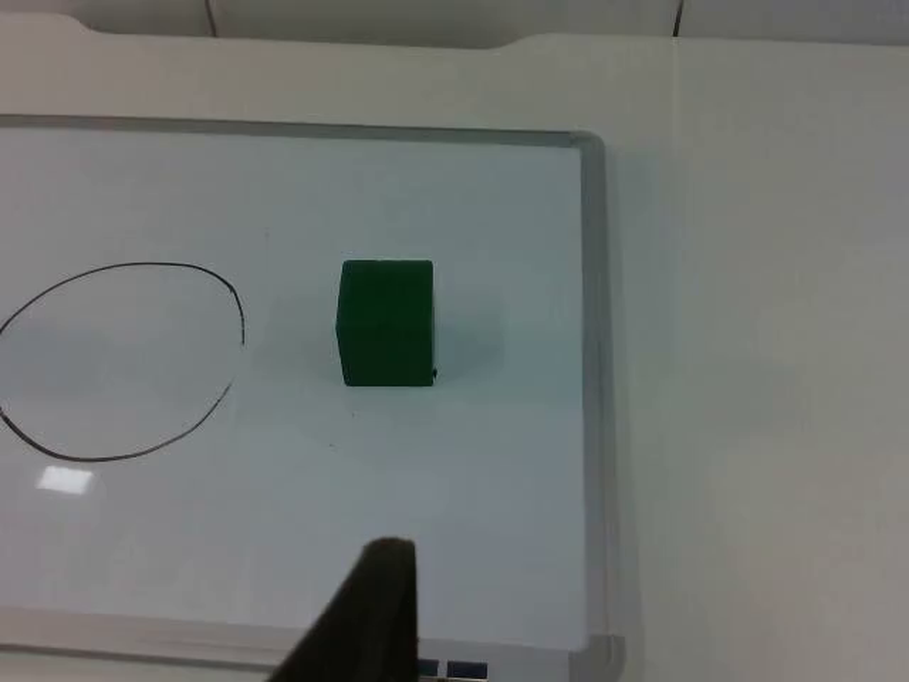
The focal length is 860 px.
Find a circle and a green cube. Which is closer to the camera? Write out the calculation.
Circle: pixel (118, 358), depth ~ 48.9 cm
Green cube: pixel (384, 326), depth ~ 43.1 cm
Compare the depths: 43.1 < 48.9
Answer: green cube
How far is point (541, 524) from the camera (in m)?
0.414
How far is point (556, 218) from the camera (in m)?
0.555
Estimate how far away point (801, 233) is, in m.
0.543
